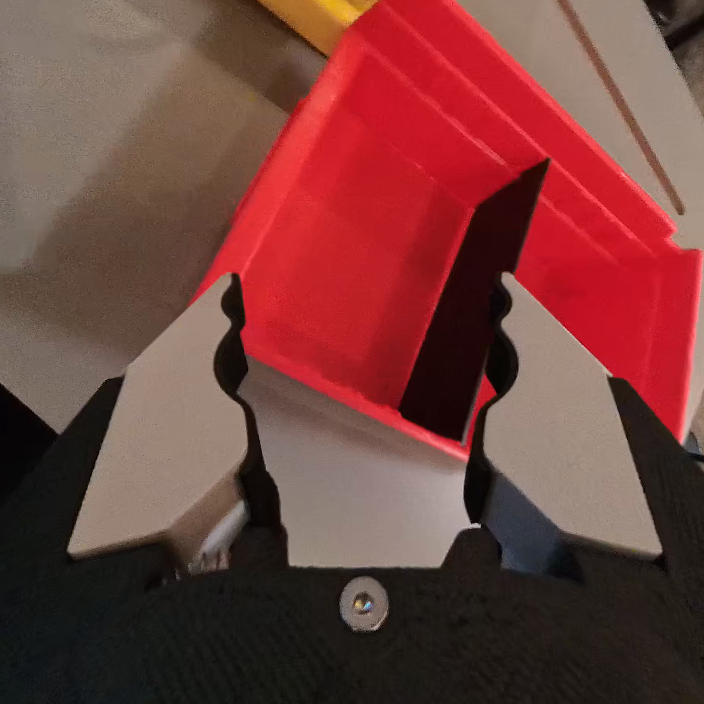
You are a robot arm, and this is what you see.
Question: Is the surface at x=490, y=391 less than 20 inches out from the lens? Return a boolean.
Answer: true

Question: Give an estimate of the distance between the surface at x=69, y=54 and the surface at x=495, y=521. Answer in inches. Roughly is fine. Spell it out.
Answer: twelve inches

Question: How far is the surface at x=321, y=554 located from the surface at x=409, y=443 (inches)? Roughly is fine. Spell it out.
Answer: three inches

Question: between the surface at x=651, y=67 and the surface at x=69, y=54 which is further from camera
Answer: the surface at x=651, y=67

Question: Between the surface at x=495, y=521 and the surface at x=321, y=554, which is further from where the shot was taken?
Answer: the surface at x=321, y=554

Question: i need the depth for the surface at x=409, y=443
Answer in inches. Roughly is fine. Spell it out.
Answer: twelve inches

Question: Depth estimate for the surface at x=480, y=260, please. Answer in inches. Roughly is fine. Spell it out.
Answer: eleven inches

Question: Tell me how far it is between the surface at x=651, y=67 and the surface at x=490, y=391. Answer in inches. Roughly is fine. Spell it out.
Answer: nineteen inches

